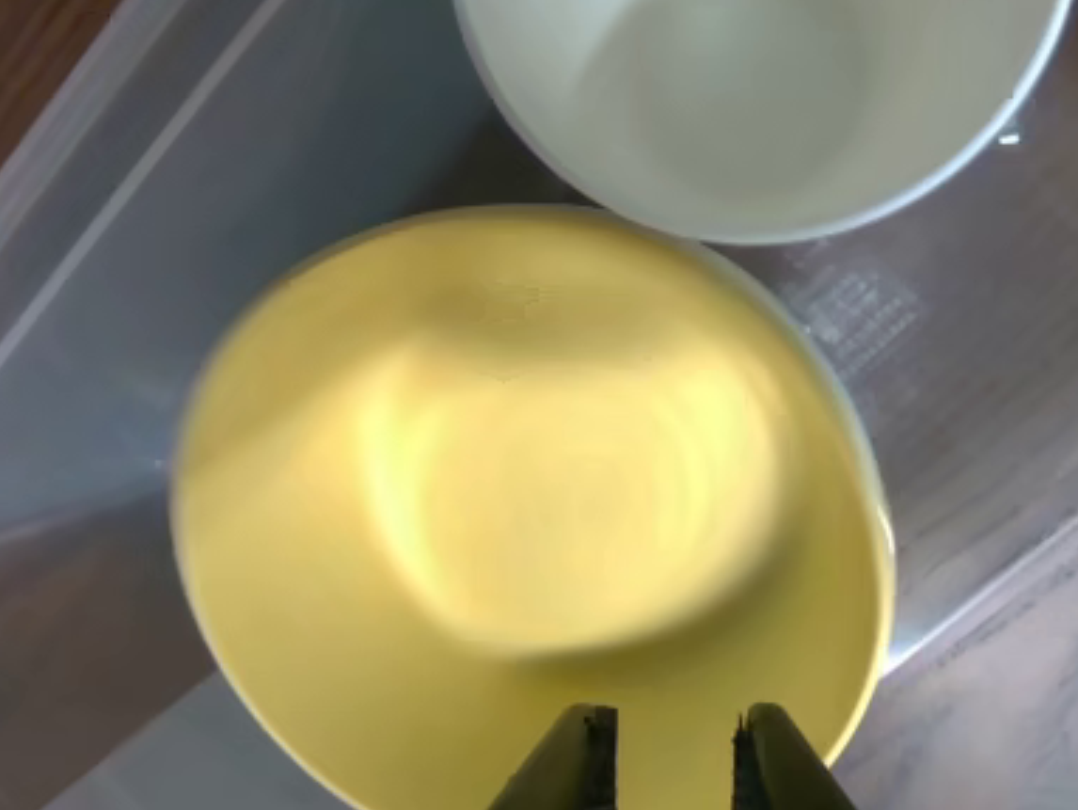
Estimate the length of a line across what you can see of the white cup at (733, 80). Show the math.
Physical span ≈ 6.9 cm
Edge pixels: (486, 80), (1034, 80)
Span in the image = 1034 − 486 = 548 px
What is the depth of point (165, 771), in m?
0.255
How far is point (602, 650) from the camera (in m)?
0.200
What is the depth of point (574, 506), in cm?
19.6
